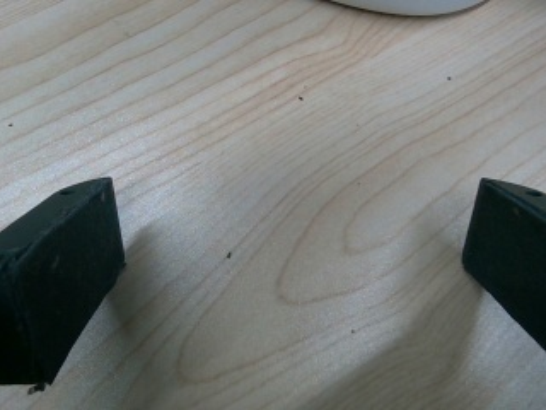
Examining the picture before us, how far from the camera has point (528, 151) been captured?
114 mm

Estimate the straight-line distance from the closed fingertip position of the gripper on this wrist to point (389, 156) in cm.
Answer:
3.2

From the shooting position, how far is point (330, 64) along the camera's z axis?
4.94 inches

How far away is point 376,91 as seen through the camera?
12.1 centimetres

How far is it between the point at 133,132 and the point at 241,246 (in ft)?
0.164

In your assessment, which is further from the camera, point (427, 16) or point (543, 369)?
point (427, 16)

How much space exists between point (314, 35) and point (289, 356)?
0.105 m

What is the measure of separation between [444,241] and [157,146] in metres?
0.087

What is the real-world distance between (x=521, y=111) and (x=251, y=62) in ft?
0.292

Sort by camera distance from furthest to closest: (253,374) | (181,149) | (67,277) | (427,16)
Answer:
(427,16) → (181,149) → (253,374) → (67,277)

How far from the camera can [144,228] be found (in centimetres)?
10.2

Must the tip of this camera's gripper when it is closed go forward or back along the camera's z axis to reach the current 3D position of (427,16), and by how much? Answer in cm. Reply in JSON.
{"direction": "forward", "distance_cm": 2.4}

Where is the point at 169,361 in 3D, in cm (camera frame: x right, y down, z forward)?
(-2.5, 3.8, 8.8)

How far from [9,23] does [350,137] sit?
0.419 ft

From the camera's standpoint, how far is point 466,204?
106 mm

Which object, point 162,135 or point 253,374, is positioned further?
point 162,135

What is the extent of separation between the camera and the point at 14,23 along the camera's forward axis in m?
0.131

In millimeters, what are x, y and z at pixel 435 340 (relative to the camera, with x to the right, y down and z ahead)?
(40, 34, 92)

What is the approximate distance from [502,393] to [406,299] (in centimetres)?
2.9

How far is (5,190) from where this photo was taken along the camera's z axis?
0.344 ft

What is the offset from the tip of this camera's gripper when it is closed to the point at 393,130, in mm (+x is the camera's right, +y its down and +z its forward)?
(30, -25, 4)

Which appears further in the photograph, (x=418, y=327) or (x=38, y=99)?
(x=38, y=99)

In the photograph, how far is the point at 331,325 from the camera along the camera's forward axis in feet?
0.304

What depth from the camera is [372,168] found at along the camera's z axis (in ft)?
0.362

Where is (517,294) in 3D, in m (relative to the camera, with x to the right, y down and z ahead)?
(0.050, 0.018, 0.075)

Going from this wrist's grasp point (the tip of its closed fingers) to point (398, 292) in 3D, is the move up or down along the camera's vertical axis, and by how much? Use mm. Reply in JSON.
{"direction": "down", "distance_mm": 21}

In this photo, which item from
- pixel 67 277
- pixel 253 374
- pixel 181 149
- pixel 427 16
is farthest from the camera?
pixel 427 16
